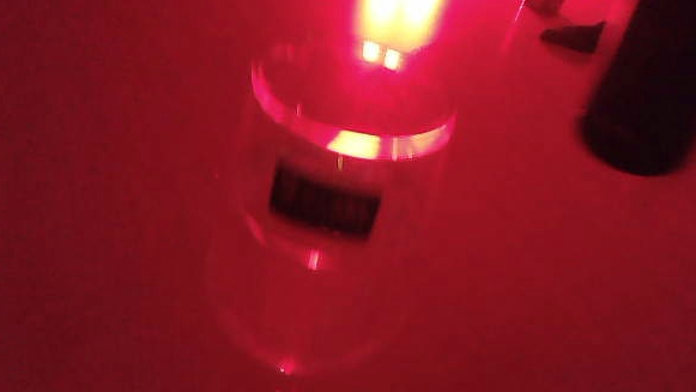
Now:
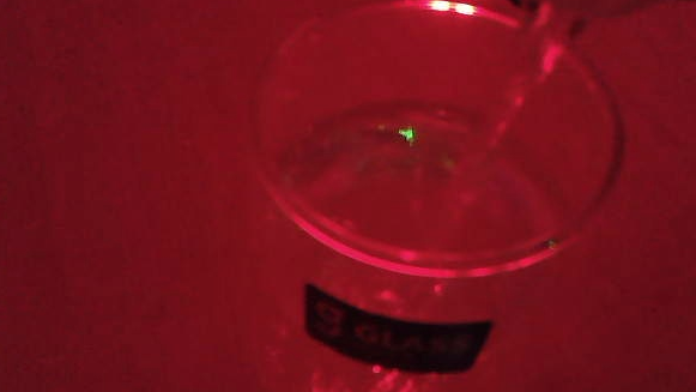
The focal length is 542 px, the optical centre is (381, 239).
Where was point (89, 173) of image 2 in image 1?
[32, 219]
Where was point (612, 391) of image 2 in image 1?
out of view
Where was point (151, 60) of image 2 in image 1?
[106, 138]
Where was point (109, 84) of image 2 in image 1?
[63, 151]
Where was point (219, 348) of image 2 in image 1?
[137, 373]
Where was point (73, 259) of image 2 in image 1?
[5, 288]
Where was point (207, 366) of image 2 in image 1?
[123, 388]
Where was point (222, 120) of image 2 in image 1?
[164, 191]
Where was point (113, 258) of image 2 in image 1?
[44, 290]
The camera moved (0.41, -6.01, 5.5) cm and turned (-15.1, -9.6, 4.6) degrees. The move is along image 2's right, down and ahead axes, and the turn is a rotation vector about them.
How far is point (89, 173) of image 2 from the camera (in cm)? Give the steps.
Same point in image 1: (32, 219)
Lens distortion: small
Corrected for the turn = (32, 219) rotated by (15.1, 9.6, -4.6) degrees = (133, 103)
Shift in y = 103 - 173 = -70 px
Pixels from centre = 103 - 239 = -136 px
Depth = (focal length * move down - pixels from centre * move ahead) / shift = (542 * (-6.01) - (-136) * 5.5) / (-70) = (-3257.42 - (-748)) / (-70) = -2509.42 / (-70) = 35.8 cm
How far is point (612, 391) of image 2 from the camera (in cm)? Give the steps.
Same point in image 1: out of view, so can't triangulate
Depth by eye: about 28.9 cm
